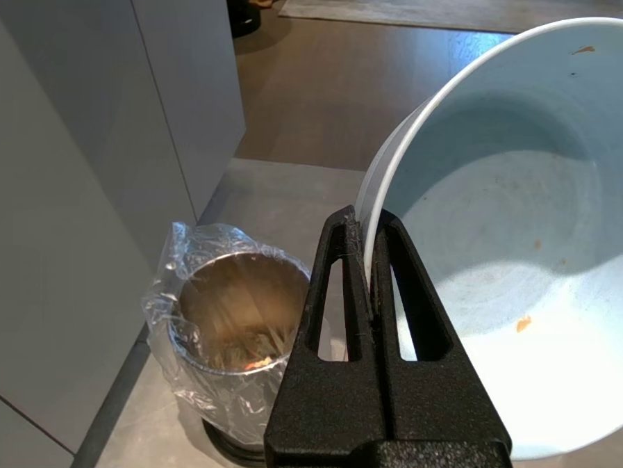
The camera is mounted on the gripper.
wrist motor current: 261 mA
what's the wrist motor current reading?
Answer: 261 mA
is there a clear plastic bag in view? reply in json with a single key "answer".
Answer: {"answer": "yes"}
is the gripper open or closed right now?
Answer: it's closed on the rim of a container.
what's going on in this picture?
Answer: a black gripper is holding a pale bucket-like container by its rim, next to a round metal bin lined with a clear plastic bag on a grey floor.
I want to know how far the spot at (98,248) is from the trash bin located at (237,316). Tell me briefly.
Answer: approx 0.220 m
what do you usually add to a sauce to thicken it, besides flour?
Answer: cornstarch
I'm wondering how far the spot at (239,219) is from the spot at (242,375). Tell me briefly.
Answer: Close to 0.605 m.
